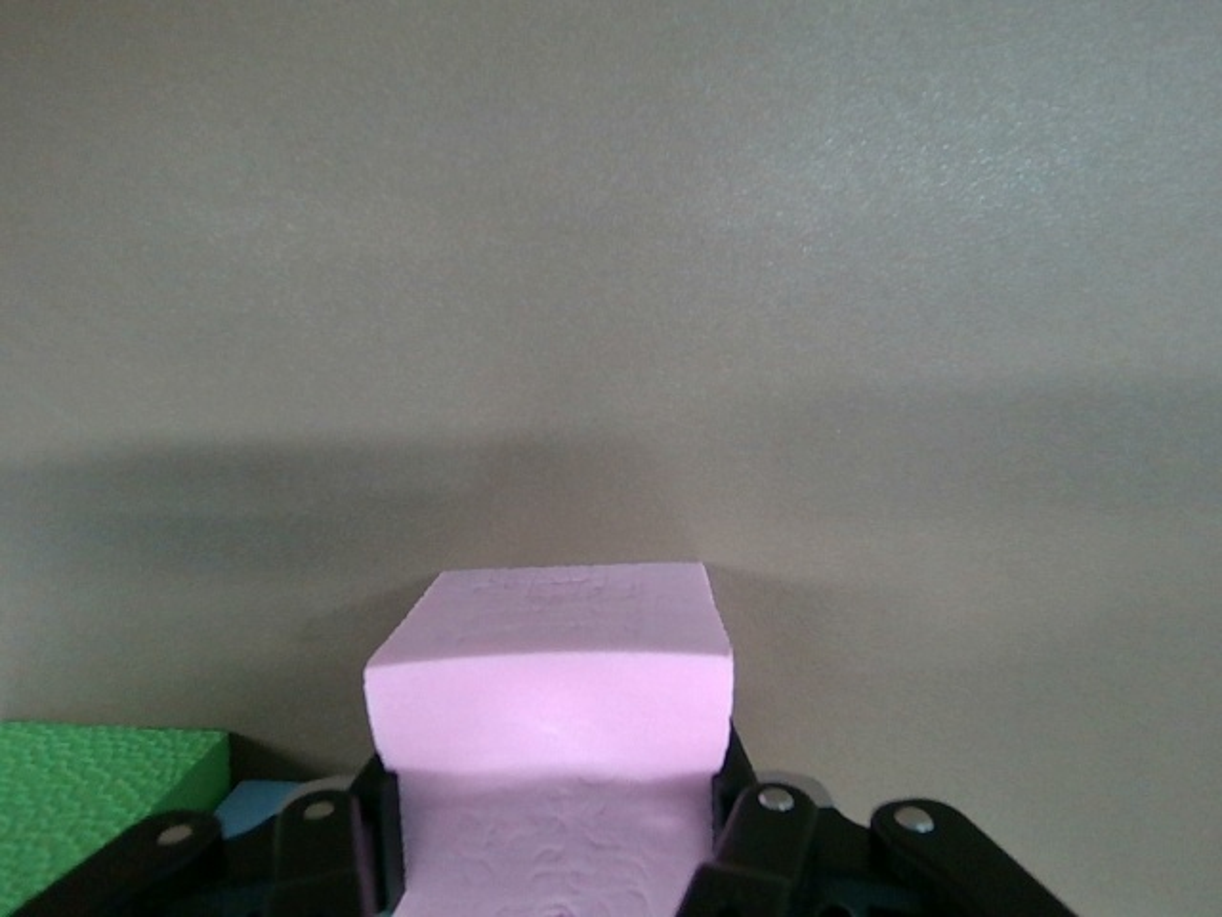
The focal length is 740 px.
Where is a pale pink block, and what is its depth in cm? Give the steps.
Pixel: (554, 669)
Endpoints: (365, 671), (732, 671)
Span in the image = 732 - 365 = 367 px
Actual span: about 6.0 cm
Depth = focal length * actual span / span in the image = 740 * 6.0 / 367 = 12.1 cm
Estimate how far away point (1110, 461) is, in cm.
17.0
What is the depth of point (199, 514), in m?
0.177
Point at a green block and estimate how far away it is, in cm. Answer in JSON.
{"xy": [79, 784], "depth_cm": 16.8}
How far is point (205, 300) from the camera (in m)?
0.168
